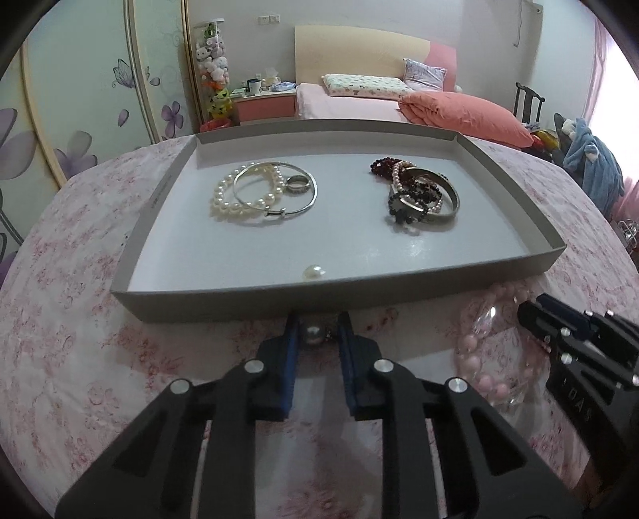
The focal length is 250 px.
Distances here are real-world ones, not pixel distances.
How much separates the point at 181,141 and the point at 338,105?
127.9cm

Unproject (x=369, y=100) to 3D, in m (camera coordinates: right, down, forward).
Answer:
(0.338, -1.069, 1.368)

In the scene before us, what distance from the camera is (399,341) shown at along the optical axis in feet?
0.399

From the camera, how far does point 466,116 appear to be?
34.25 inches

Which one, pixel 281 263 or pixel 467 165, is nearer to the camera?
pixel 281 263

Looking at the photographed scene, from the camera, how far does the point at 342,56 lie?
149.0 centimetres

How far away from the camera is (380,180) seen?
214 millimetres

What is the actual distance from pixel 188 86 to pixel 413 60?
1919 millimetres

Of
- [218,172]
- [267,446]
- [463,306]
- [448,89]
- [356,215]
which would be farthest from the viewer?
[448,89]

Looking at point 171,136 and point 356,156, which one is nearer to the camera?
point 356,156

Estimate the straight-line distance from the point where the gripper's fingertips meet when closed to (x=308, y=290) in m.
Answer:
0.033

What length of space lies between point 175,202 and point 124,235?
2.41 inches

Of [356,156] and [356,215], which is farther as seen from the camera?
[356,156]

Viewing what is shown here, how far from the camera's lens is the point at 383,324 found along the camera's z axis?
128 mm

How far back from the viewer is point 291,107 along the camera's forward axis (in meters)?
1.573

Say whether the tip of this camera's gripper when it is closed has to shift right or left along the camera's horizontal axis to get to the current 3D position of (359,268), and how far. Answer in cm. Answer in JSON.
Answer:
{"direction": "right", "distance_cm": 2.5}

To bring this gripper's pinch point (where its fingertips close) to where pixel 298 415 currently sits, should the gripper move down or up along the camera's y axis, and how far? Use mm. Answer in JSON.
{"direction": "down", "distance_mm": 38}

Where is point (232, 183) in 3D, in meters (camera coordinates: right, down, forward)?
(-0.079, -0.070, 0.206)

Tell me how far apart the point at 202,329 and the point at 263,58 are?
2212mm

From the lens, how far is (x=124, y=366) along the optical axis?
103 mm

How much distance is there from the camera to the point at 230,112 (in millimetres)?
1622

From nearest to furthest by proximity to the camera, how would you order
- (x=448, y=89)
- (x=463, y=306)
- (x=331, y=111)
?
(x=463, y=306)
(x=331, y=111)
(x=448, y=89)

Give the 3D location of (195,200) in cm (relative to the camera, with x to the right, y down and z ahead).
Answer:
(-11.0, -5.4, 19.6)

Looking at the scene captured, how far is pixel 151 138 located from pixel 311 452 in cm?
163.9

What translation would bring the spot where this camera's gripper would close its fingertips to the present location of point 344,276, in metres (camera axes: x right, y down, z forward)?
(0.016, -0.025, 0.017)

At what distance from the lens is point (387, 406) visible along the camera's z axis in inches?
2.43

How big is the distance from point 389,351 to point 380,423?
1.53 inches
